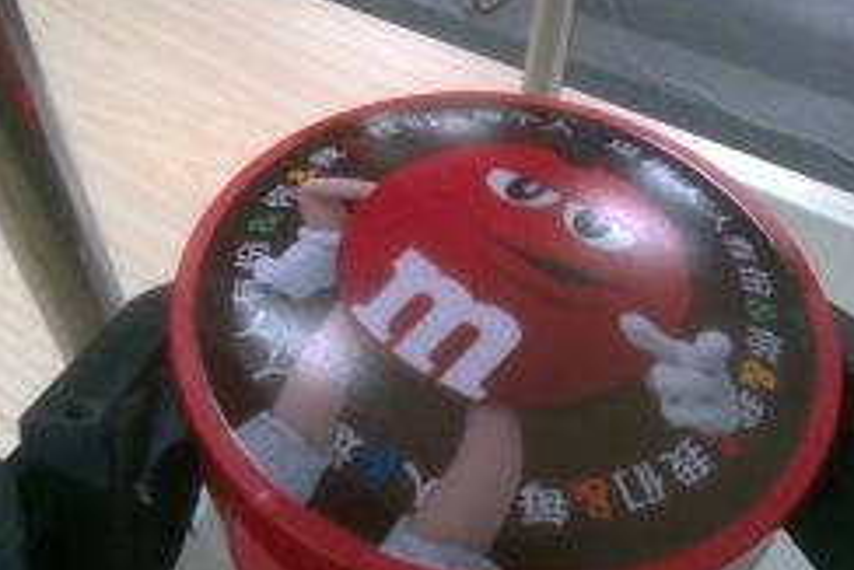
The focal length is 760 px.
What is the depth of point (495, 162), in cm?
8.9
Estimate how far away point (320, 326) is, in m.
0.073
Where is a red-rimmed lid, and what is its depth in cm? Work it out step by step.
Location: (505, 344)
Endpoints: (180, 381), (838, 381)
Size in the image = 838 - 180 = 658 px
Actual size ≈ 6.1 cm
Distance = focal length * actual size / size in the image = 760 * 6.1 / 658 = 7.0 cm
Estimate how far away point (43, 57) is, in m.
0.405
